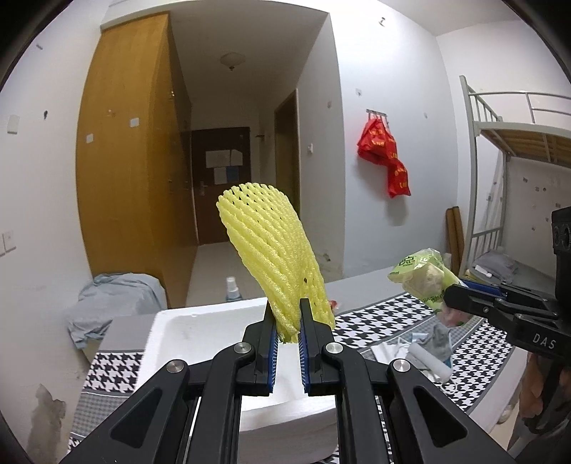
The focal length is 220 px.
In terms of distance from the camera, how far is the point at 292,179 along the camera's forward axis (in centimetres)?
251.8

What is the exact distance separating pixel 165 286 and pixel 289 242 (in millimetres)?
1485

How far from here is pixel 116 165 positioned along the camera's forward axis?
991mm

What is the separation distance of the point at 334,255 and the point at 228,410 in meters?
1.680

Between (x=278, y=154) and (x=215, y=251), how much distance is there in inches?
71.00

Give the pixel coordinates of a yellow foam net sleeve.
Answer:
[271, 246]

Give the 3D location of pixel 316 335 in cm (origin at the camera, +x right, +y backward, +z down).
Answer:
(1.3, -8.8, 3.7)

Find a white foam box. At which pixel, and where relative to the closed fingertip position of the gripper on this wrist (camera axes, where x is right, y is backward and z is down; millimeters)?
(185, 328), offset (-128, -112, 66)

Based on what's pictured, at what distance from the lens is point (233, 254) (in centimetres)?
323.6

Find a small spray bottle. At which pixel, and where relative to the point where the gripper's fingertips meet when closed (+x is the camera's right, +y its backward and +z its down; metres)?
[232,289], offset (-0.108, -0.289, 0.046)

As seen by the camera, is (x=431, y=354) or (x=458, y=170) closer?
(x=431, y=354)

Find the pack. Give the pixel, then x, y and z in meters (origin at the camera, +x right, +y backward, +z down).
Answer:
[425, 275], at (0.109, -0.147, 0.021)

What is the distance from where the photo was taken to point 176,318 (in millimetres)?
235

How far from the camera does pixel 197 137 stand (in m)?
3.221

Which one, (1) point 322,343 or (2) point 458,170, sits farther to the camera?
(2) point 458,170

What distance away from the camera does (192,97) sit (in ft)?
8.978

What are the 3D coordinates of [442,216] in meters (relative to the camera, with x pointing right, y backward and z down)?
(1.607, -1.850, -0.328)

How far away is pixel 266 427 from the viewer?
0.110 metres

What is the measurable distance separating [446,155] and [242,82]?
110.73 inches

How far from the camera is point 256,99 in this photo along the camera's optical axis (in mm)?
3196

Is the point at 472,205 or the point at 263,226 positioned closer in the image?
the point at 263,226
